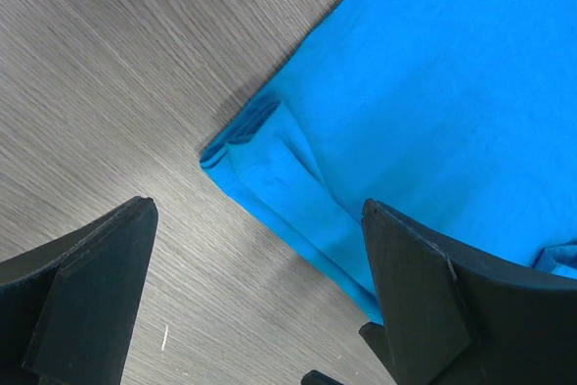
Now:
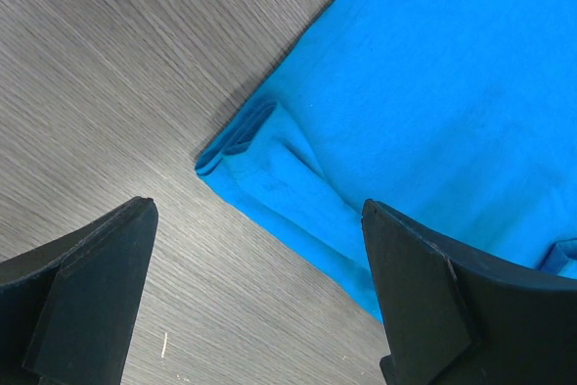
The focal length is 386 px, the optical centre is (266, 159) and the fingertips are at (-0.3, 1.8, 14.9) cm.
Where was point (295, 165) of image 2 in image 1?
[293, 163]
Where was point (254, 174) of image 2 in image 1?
[254, 167]
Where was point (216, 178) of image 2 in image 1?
[220, 171]
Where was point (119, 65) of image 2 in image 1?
[132, 63]
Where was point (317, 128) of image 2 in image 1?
[315, 129]
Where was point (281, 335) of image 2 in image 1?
[278, 332]
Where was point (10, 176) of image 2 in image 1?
[25, 166]
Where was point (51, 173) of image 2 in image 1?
[64, 165]
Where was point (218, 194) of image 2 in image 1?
[221, 188]
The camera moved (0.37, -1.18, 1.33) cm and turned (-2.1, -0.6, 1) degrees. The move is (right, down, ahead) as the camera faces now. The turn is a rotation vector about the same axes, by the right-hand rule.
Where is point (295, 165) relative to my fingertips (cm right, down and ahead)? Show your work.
Same point in image 1: (293, 163)
Lens distortion: small
Without the rotation = (293, 163) rotated by (2.1, 0.6, -1) degrees = (297, 148)
Shift in y = 148 - 165 = -17 px
Pixels from centre = 148 - 159 = -11 px
Depth = (focal length * move down - pixels from centre * move ahead) / shift = (386 * (-1.18) - (-11) * 1.33) / (-17) = (-455.48 - (-14.63)) / (-17) = -440.85 / (-17) = 25.9 cm
Right of the camera = (x - centre x) * depth / focal length = (295 - 266) * 25.9 / 386 = 1.9 cm
Down from the camera = (y - centre y) * depth / focal length = (165 - 159) * 25.9 / 386 = 0.4 cm
Offset = (right, down, depth) - fingertips = (1.9, 0.4, 25.9) - (-0.3, 1.8, 14.9) = (2.2, -1.4, 11.0) cm
Between the fingers? no
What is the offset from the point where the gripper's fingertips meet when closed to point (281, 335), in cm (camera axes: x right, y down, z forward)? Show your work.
Same point in image 1: (278, 332)
Lens distortion: small
Without the rotation = (278, 332) rotated by (2.1, 0.6, -1) degrees = (285, 315)
Shift in y = 315 - 335 = -20 px
Pixels from centre = 315 - 159 = 156 px
Depth = (focal length * move down - pixels from centre * move ahead) / shift = (386 * (-1.18) - 156 * 1.33) / (-20) = (-455.48 - 207.48) / (-20) = -662.96 / (-20) = 33.1 cm
Right of the camera = (x - centre x) * depth / focal length = (281 - 266) * 33.1 / 386 = 1.3 cm
Down from the camera = (y - centre y) * depth / focal length = (335 - 159) * 33.1 / 386 = 15.1 cm
Offset = (right, down, depth) - fingertips = (1.3, 15.1, 33.1) - (-0.3, 1.8, 14.9) = (1.6, 13.3, 18.2) cm
Between the fingers? no
